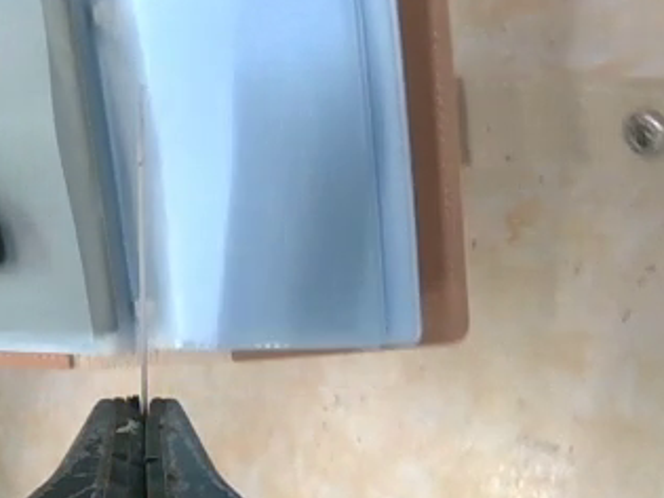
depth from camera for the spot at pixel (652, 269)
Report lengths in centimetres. 29.7
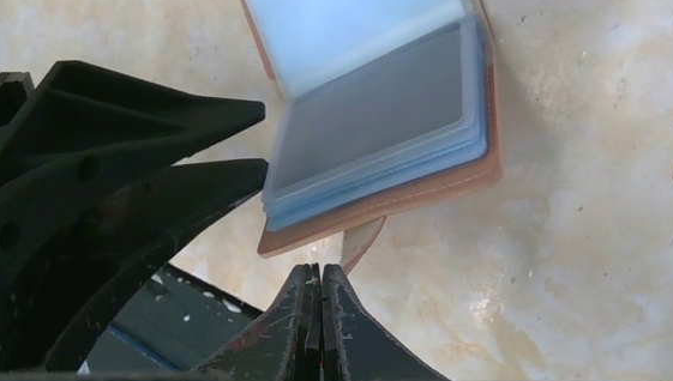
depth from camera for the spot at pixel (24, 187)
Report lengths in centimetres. 13.5
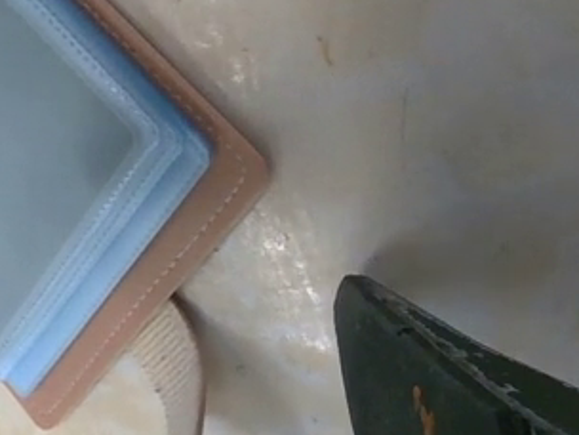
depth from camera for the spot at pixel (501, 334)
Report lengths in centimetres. 15.1
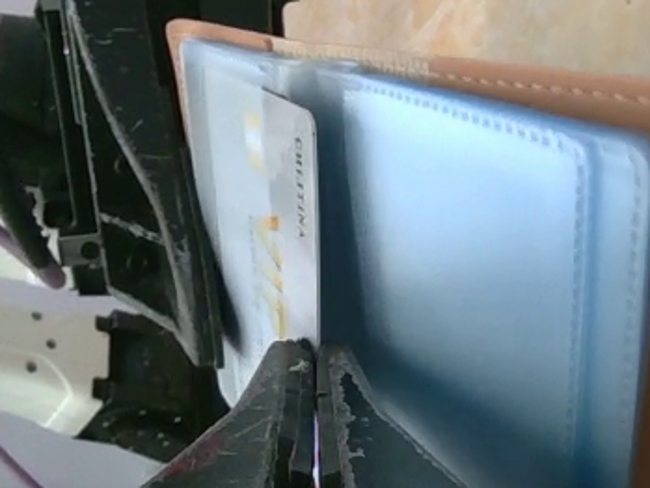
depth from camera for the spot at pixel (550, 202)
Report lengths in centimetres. 9.5
